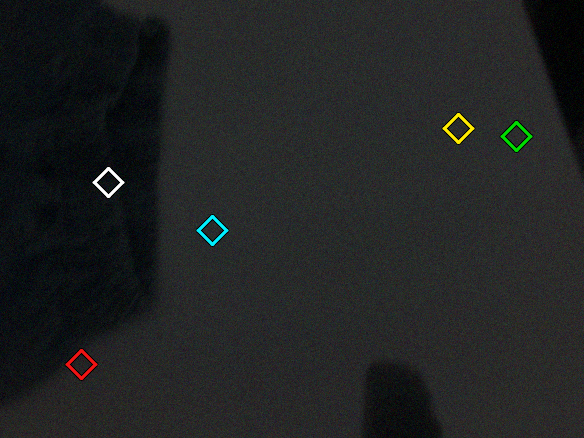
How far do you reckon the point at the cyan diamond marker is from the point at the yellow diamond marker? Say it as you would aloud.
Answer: seventeen centimetres
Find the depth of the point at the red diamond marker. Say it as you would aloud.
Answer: forty-five centimetres
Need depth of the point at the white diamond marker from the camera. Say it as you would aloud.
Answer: forty-nine centimetres
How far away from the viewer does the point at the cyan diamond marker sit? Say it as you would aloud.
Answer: forty-eight centimetres
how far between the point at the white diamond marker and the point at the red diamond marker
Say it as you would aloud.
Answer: eleven centimetres
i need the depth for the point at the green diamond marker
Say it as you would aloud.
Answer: fifty centimetres
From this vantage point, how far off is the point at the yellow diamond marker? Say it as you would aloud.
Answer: fifty-one centimetres
